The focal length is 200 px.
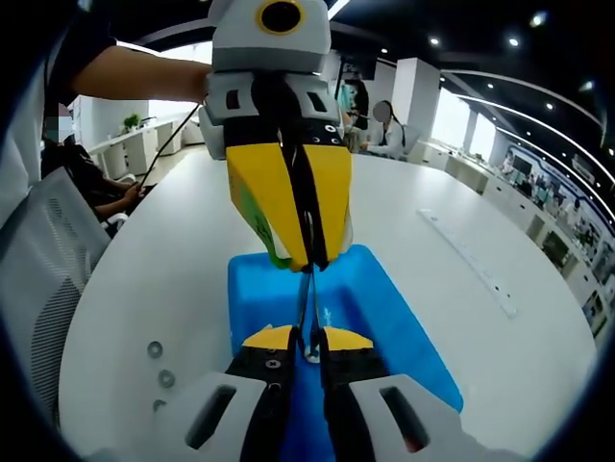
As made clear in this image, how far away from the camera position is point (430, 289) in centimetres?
21.5

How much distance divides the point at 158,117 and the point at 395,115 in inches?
194.10

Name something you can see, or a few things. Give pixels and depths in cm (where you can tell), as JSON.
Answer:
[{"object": "thin metal tweezers", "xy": [307, 299]}, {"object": "container", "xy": [384, 319], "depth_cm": 14.9}, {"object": "power strip", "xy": [471, 265], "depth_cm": 26.1}]

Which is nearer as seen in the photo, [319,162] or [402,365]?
[319,162]

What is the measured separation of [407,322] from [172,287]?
22.2 cm

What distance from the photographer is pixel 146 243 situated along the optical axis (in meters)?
0.219

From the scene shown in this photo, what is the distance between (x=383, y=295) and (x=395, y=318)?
22 millimetres

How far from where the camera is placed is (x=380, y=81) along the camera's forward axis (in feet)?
10.211

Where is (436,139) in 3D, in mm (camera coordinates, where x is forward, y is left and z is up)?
(3483, -2802, 2129)

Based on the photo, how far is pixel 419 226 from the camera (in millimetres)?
339

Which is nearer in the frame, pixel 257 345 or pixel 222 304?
pixel 257 345

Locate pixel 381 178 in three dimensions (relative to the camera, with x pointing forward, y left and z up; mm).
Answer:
(533, -200, 160)

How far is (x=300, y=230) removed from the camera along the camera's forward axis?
0.074 meters

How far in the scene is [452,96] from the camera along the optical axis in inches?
115.37

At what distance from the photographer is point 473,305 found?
0.192m

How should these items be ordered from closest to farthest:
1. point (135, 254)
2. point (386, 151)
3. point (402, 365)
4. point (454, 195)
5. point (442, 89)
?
point (402, 365), point (135, 254), point (454, 195), point (386, 151), point (442, 89)

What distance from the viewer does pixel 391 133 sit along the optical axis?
181.6cm

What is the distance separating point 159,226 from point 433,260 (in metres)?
0.422
